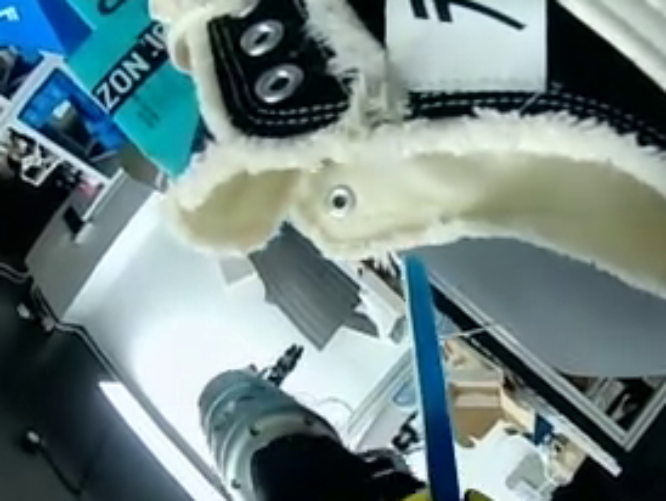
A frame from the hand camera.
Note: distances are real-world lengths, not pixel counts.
The spot at 380,3 and the spot at 178,473 are 9.9 ft apart.
Taking depth into account, the spot at 164,456 and the spot at 290,412 are 8.9 ft apart.
Relative to the camera, the spot at 363,76 sits at a depth of 0.4 ft.
